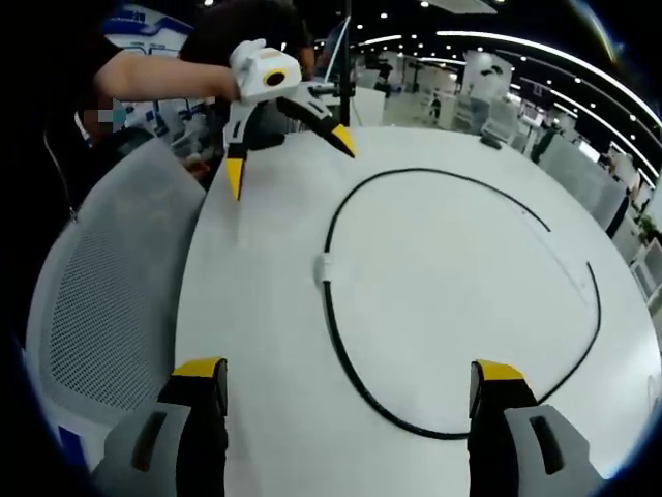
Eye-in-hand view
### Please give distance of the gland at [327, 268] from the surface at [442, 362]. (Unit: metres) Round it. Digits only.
0.14

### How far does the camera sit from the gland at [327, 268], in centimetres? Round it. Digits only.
22

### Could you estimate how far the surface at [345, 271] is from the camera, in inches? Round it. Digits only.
9

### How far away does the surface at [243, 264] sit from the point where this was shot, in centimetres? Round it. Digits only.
24

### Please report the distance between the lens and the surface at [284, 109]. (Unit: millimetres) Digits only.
252

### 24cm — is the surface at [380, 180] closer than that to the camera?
nope

